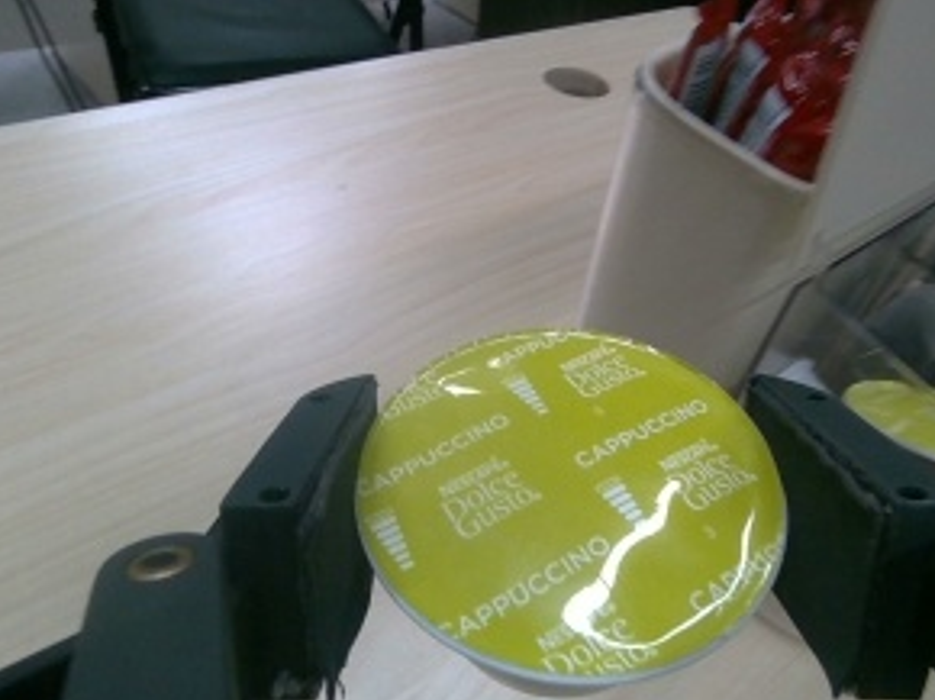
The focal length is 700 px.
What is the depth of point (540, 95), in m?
0.493
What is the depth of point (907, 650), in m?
0.072
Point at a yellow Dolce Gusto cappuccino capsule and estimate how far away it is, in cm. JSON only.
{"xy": [572, 511], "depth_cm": 7.3}
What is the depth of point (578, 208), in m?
0.398
